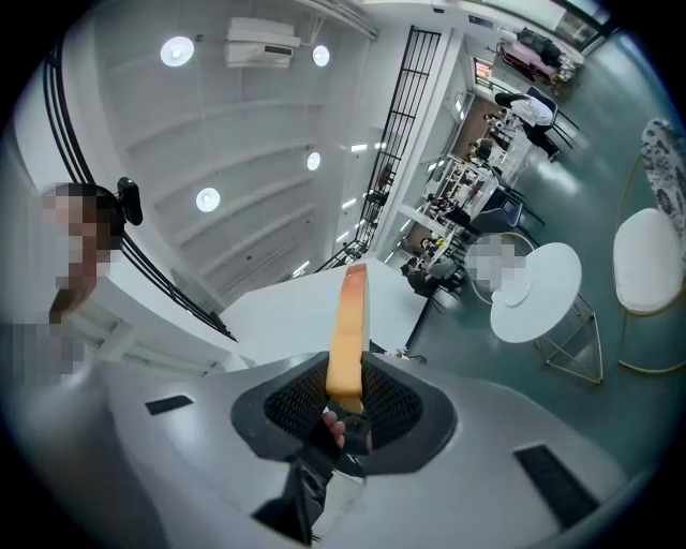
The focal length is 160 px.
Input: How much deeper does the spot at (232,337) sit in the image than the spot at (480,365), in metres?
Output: By about 1.39 m.
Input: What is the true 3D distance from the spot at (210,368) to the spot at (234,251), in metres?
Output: ~4.02 m
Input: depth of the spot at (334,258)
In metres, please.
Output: 6.37 m from the camera.
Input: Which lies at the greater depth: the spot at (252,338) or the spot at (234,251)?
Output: The spot at (234,251), I'd say.
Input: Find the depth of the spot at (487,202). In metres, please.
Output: Approximately 1.53 m.
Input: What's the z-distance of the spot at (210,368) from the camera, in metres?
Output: 1.73 m, roughly.
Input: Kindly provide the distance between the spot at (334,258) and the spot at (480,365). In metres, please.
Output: Straight line: 5.56 m.
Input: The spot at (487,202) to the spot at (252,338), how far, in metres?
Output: That's roughly 4.43 m.
